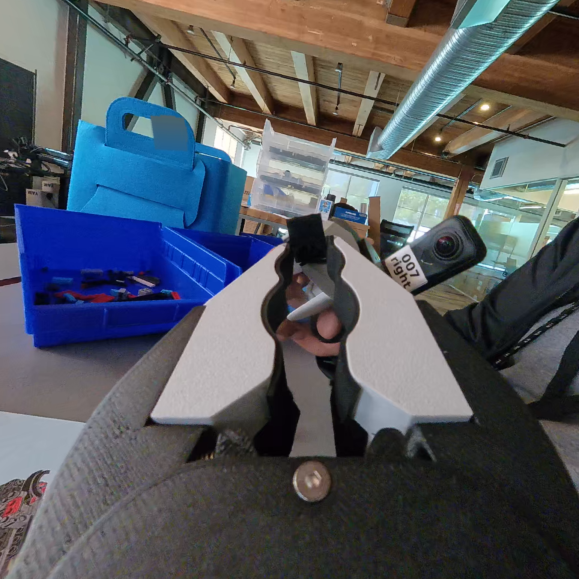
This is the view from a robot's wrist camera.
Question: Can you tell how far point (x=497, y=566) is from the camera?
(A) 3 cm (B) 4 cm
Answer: B

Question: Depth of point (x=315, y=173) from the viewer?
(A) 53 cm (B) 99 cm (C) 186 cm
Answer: C

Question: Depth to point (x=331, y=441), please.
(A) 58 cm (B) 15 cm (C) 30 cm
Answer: C

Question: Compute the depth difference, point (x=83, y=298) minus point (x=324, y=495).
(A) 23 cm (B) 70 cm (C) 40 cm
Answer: C

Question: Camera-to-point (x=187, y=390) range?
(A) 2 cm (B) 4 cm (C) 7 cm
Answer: C

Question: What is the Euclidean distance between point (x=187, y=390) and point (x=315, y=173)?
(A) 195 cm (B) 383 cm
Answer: A

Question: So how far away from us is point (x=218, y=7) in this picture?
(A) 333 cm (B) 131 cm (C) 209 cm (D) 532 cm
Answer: A

